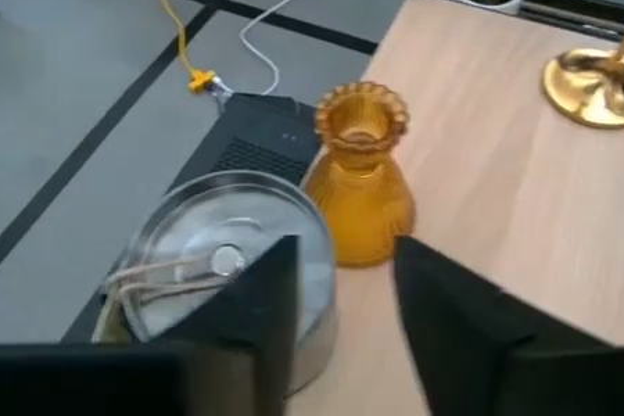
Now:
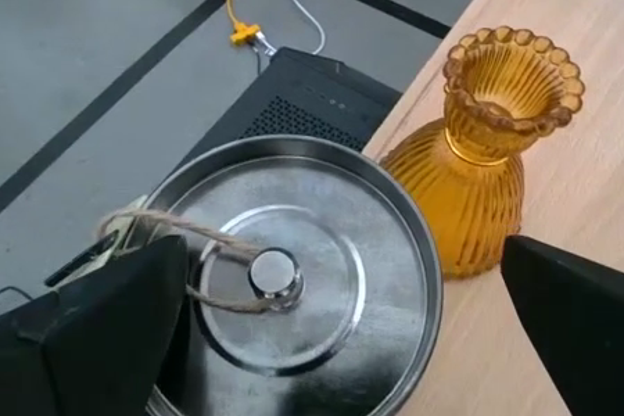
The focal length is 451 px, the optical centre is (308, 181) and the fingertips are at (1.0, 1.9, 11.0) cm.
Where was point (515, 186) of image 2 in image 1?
[396, 188]
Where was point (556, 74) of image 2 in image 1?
[391, 109]
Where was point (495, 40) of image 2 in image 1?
[350, 91]
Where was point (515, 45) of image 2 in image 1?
[364, 93]
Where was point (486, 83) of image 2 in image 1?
[351, 121]
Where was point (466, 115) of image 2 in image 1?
[335, 147]
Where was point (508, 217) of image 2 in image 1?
[398, 212]
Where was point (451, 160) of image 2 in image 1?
[344, 177]
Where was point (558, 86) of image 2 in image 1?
[393, 116]
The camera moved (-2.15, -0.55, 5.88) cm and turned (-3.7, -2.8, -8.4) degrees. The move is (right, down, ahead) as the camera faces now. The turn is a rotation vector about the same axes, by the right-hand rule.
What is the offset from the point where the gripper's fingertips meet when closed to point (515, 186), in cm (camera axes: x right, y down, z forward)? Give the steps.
In image 1: (396, 188)
Lens distortion: small
Corrected for the turn = (396, 188) rotated by (3.7, 2.8, 8.4) degrees = (419, 173)
Disparity in x = 419 - 515 = -96 px
Pixels from centre = 419 - 308 = 111 px
Depth = (focal length * move right - pixels from centre * move ahead) / disparity = (451 * (-2.15) - 111 * 5.88) / (-96) = (-969.65 - 652.68) / (-96) = -1622.33 / (-96) = 16.9 cm
Right of the camera = (x - centre x) * depth / focal length = (515 - 308) * 16.9 / 451 = 7.8 cm
Down from the camera = (y - centre y) * depth / focal length = (186 - 181) * 16.9 / 451 = 0.2 cm
Offset = (right, down, depth) - fingertips = (7.8, 0.2, 16.9) - (1.0, 1.9, 11.0) = (6.8, -1.7, 5.9) cm
Is that point where the fingertips would close? no
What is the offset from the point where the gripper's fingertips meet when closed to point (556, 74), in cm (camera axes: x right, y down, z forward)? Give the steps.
In image 1: (391, 109)
Lens distortion: small
Corrected for the turn = (391, 109) rotated by (3.7, 2.8, 8.4) degrees = (427, 93)
Disparity in x = 427 - 556 = -129 px
Pixels from centre = 427 - 308 = 119 px
Depth = (focal length * move right - pixels from centre * move ahead) / disparity = (451 * (-2.15) - 119 * 5.88) / (-129) = (-969.65 - 699.72) / (-129) = -1669.37 / (-129) = 12.9 cm
Right of the camera = (x - centre x) * depth / focal length = (556 - 308) * 12.9 / 451 = 7.1 cm
Down from the camera = (y - centre y) * depth / focal length = (74 - 181) * 12.9 / 451 = -3.1 cm
Offset = (right, down, depth) - fingertips = (7.1, -3.1, 12.9) - (1.0, 1.9, 11.0) = (6.1, -5.0, 1.9) cm
Is that point where the fingertips would close? no
